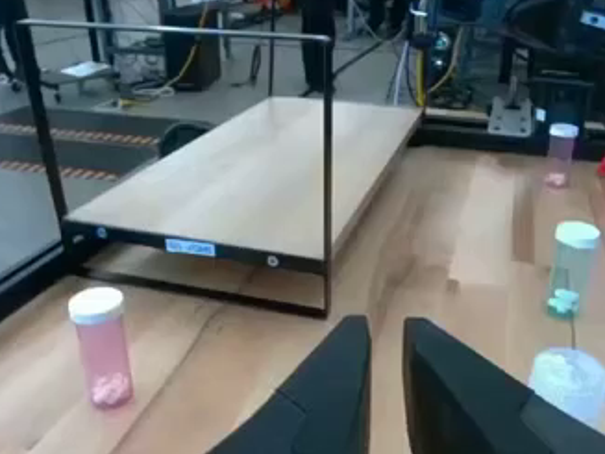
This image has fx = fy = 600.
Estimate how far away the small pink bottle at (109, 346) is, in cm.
30.0
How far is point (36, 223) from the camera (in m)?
1.998
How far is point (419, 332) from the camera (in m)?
0.097
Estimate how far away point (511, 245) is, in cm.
50.1
